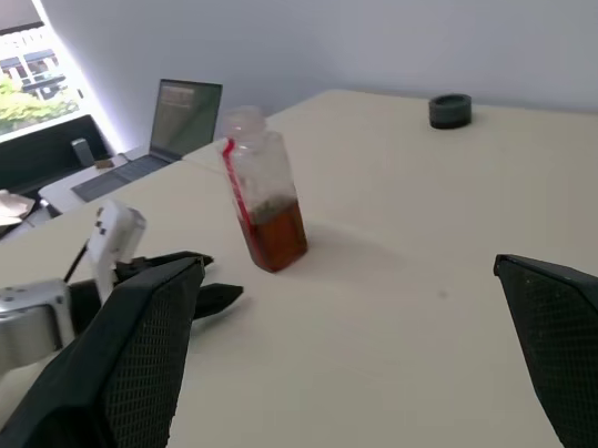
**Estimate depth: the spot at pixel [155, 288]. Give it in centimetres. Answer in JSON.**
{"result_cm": 7.7}

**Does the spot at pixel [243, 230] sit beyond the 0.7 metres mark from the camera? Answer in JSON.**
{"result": false}

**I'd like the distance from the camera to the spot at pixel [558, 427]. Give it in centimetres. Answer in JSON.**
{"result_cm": 7.7}

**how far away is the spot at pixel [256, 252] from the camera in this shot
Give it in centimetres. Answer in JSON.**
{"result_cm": 42.2}

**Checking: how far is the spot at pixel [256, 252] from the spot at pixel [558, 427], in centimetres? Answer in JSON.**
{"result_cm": 35.7}

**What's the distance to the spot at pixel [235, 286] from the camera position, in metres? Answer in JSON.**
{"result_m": 0.398}

